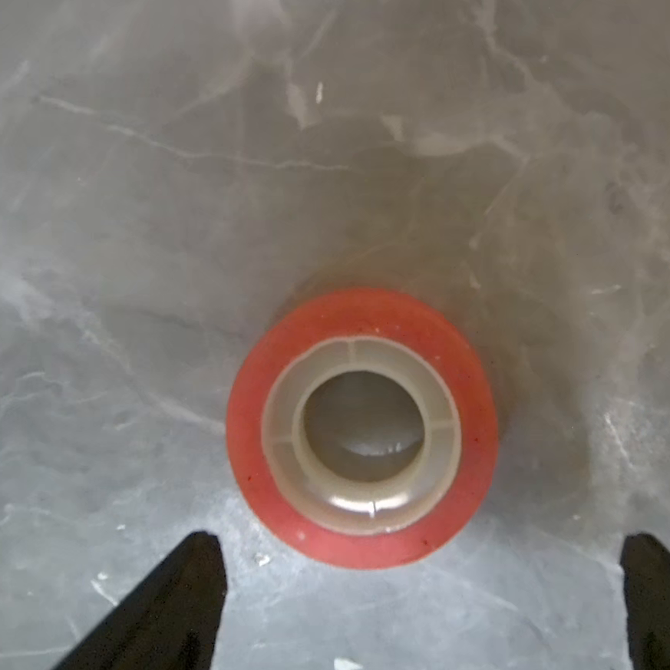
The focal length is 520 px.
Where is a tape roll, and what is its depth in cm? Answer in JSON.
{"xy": [357, 523], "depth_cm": 10.9}
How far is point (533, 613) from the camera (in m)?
0.117
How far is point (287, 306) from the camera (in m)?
0.109
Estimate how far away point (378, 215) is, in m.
0.105
